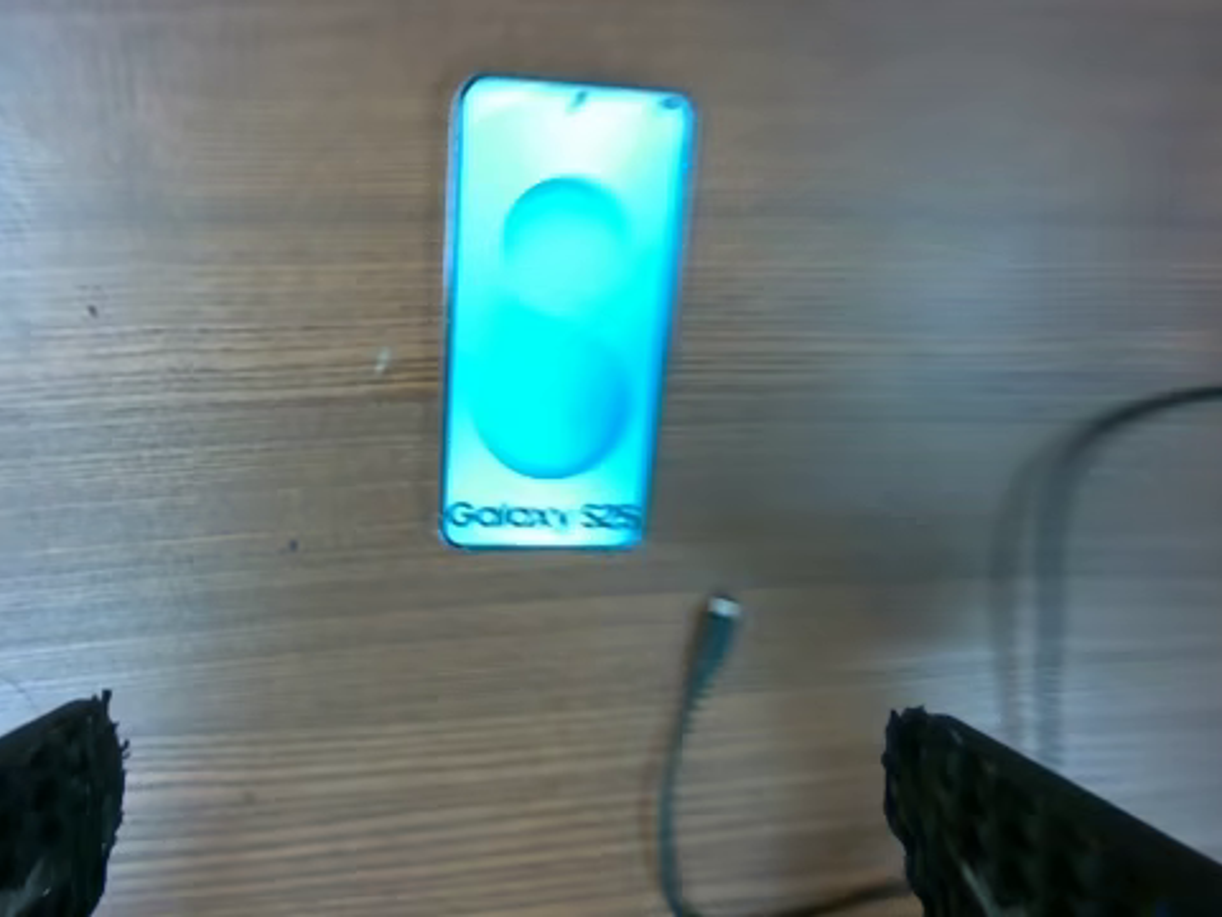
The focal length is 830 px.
- Planning a pinch grasp on the phone: how wide is it? Answer in meters. A rough figure will do.
- 0.07 metres
- Could you estimate how far the phone is from the camera? Answer in meters. A rough figure will do.
- 0.24 metres
- how big is the phone lengthwise
Answer in meters. A rough figure will do.
- 0.14 metres
